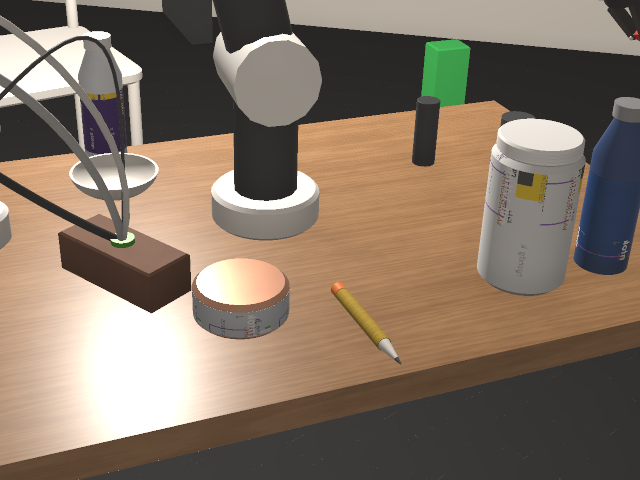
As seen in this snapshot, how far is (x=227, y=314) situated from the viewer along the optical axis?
32.24 inches

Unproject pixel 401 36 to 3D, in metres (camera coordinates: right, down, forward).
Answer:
(0.343, -0.856, 4.118)

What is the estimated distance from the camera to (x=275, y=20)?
2.957ft

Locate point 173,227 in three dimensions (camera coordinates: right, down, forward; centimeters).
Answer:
(-15.0, -1.3, 100.4)

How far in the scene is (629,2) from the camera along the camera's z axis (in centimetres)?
102.0

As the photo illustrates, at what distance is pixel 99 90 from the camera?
1082 mm

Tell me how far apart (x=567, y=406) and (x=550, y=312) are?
1178 millimetres

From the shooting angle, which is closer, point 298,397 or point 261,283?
point 298,397

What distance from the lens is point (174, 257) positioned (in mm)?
871

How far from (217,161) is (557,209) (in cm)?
44.1

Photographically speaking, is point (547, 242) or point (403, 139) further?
point (403, 139)

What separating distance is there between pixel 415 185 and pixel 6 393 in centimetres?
52.6

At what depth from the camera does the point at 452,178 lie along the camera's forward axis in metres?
1.127

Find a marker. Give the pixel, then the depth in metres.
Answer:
(364, 320), 0.845 metres

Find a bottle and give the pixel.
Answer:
(101, 95)

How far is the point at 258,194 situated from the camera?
0.984 m

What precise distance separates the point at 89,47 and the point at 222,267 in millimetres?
349

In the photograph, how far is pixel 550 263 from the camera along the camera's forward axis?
0.890m

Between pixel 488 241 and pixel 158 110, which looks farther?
pixel 158 110
